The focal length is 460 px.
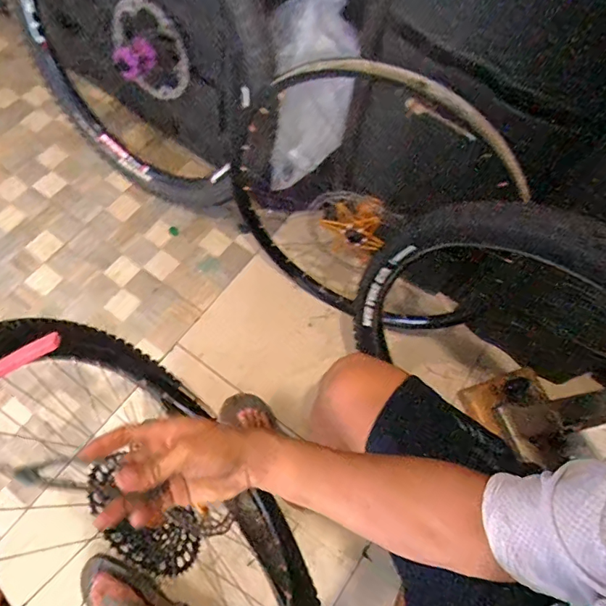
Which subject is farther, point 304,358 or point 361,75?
point 304,358

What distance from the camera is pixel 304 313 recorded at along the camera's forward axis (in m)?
1.15

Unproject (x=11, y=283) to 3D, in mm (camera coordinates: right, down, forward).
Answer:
(-721, -49, 1128)

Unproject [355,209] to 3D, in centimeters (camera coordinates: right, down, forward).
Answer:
(9.5, -16.9, 82.4)

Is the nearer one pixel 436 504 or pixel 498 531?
pixel 498 531

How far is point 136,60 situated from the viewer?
1.02m

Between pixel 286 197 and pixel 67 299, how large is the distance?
57.8cm

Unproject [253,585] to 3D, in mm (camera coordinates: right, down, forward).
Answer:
(-96, 545, 882)

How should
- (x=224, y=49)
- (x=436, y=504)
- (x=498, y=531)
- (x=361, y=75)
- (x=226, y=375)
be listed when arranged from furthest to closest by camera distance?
(x=226, y=375)
(x=224, y=49)
(x=361, y=75)
(x=436, y=504)
(x=498, y=531)

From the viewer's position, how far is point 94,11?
979 millimetres

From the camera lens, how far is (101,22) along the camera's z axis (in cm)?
99.4

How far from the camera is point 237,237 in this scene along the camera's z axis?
1191 millimetres

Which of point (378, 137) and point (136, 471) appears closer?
point (136, 471)

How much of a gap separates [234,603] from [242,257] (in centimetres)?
75.4

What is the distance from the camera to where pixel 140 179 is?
1216 millimetres

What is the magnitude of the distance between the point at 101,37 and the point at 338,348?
2.952 ft

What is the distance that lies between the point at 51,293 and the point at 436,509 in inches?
39.38

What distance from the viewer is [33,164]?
4.119 ft

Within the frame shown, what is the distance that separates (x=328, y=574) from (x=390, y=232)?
25.55 inches

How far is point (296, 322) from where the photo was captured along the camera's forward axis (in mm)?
1148

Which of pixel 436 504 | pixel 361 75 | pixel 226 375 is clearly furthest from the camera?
pixel 226 375

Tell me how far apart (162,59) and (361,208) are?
0.57 meters

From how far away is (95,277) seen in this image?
1.16 m
